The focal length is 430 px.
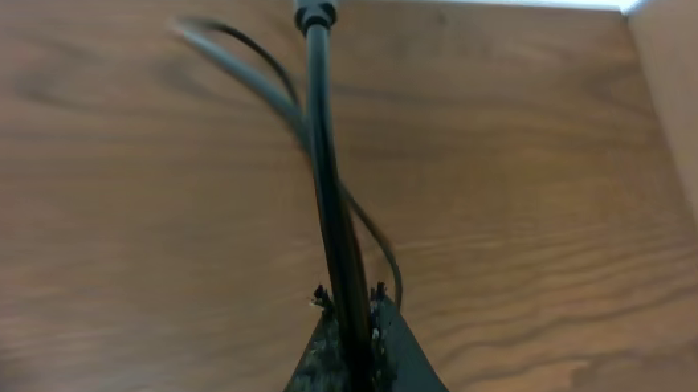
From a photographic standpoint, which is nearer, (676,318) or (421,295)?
(421,295)

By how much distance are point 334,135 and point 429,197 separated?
93 millimetres

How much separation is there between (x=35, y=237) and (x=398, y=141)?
0.269 m

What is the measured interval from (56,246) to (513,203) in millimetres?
346

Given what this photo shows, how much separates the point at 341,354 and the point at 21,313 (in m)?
0.284

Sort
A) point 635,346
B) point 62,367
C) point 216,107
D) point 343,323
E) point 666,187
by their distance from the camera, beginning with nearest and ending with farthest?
point 343,323, point 62,367, point 216,107, point 635,346, point 666,187

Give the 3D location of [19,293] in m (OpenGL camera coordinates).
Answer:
(-0.206, -0.061, -0.268)

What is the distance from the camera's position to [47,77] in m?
0.306

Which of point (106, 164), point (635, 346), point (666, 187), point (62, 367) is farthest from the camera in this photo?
point (666, 187)

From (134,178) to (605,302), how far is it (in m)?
0.389

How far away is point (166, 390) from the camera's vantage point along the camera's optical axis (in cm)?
27.3

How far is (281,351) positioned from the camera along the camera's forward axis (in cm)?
29.6

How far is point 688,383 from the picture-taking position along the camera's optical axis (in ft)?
1.189

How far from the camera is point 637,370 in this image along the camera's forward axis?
1.164 ft

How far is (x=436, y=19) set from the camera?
40.6 centimetres

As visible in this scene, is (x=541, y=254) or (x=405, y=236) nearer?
(x=405, y=236)

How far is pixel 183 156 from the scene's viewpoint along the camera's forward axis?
1.031 ft

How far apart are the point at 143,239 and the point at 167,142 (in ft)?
0.237

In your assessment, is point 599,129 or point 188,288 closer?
point 188,288

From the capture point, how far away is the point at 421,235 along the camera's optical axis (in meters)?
0.342

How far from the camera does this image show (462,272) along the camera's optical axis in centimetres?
34.2

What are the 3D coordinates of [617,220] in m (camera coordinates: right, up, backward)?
(0.246, -0.022, -0.391)

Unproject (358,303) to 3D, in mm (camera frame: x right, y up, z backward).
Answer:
(2, -21, -83)
